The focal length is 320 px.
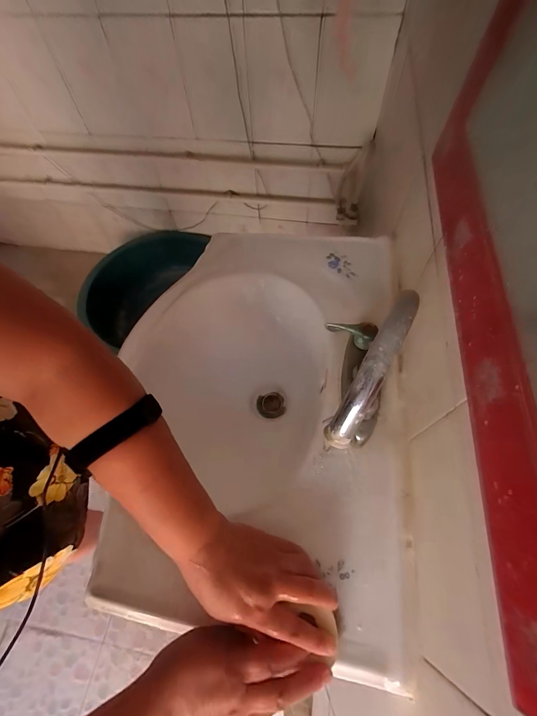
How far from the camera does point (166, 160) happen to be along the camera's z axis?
1.124 metres

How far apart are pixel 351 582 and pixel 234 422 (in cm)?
28.7

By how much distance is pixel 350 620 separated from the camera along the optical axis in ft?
1.022

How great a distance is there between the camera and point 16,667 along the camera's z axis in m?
0.864

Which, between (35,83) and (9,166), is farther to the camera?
(9,166)

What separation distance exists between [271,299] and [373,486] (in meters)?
0.329

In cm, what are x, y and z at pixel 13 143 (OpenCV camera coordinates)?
(-94.0, -78.9, 116.3)

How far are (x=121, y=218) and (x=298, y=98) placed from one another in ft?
2.995

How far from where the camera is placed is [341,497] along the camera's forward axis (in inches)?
14.61

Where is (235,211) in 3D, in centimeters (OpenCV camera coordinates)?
(-14.0, -62.6, 134.9)

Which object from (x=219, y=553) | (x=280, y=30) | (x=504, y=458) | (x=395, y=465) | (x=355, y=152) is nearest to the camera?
(x=504, y=458)

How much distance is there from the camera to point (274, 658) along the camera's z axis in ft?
0.897

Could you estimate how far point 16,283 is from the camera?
0.232 meters

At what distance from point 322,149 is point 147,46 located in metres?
0.638

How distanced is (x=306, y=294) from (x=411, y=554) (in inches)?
15.09

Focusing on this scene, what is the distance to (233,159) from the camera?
1111 mm

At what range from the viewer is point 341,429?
0.691 ft

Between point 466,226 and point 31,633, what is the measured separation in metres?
1.392

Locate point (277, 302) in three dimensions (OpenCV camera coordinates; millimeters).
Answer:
(15, -96, 544)

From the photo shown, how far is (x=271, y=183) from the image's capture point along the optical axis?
118.2cm

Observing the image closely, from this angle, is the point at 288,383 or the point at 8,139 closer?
the point at 288,383

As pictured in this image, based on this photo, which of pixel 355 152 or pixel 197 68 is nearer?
pixel 355 152

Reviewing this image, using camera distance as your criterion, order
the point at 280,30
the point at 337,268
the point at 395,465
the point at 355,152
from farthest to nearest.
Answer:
the point at 355,152
the point at 280,30
the point at 337,268
the point at 395,465
